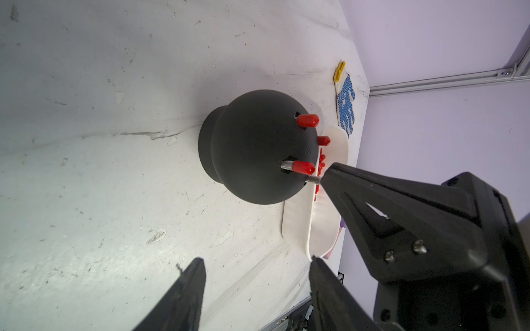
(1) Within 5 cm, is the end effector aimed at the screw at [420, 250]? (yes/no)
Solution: No
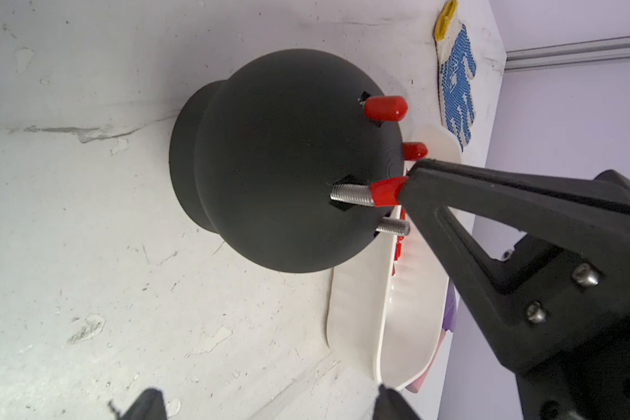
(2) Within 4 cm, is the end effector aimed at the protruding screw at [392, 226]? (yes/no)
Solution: No
